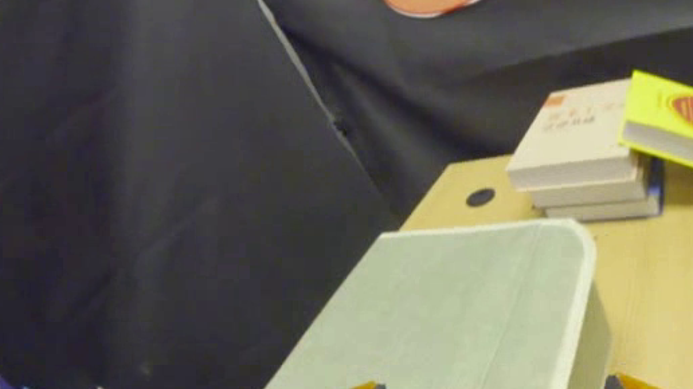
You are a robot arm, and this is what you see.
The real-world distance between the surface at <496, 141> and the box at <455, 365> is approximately 736 mm.
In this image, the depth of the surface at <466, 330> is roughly 254 mm.
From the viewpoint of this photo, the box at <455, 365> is 235 mm away.
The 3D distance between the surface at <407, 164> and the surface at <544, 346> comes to 887 mm.
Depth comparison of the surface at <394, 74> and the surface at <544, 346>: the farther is the surface at <394, 74>.
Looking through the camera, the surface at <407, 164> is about 1075 mm away.
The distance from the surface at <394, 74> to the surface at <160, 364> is 941 mm.
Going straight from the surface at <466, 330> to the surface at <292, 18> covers 936 mm.
